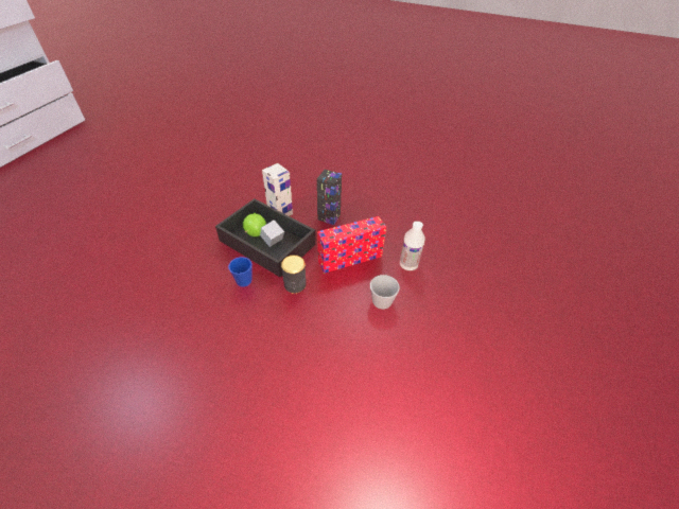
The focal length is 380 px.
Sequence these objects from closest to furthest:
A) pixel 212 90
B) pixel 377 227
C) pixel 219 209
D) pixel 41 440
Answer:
pixel 41 440 → pixel 377 227 → pixel 219 209 → pixel 212 90

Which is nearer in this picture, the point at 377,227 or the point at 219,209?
the point at 377,227

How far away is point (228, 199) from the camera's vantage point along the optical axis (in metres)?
1.60

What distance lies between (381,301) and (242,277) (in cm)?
45.2

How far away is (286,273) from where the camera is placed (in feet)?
3.94

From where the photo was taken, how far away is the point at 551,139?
2.01 metres

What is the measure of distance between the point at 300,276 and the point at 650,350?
1.09 metres

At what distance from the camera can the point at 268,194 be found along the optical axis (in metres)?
1.46

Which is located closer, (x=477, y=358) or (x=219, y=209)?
(x=477, y=358)

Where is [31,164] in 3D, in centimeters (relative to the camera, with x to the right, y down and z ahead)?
(-139.5, -40.6, 173.8)

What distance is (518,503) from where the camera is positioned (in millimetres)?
876

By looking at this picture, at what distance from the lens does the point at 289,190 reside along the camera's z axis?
1.46 metres

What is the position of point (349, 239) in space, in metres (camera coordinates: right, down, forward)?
(0.033, -0.051, 1.263)

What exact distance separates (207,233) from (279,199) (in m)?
0.30

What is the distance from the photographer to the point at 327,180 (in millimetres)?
1375

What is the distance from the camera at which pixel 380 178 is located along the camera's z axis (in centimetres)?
173.2

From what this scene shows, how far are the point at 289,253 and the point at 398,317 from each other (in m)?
0.42

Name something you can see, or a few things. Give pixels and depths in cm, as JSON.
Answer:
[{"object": "box", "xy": [329, 196], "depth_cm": 141.7}, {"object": "cup", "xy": [383, 290], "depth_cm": 126.9}, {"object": "bottle", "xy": [412, 247], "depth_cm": 127.5}, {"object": "cube", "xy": [272, 233], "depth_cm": 136.7}]
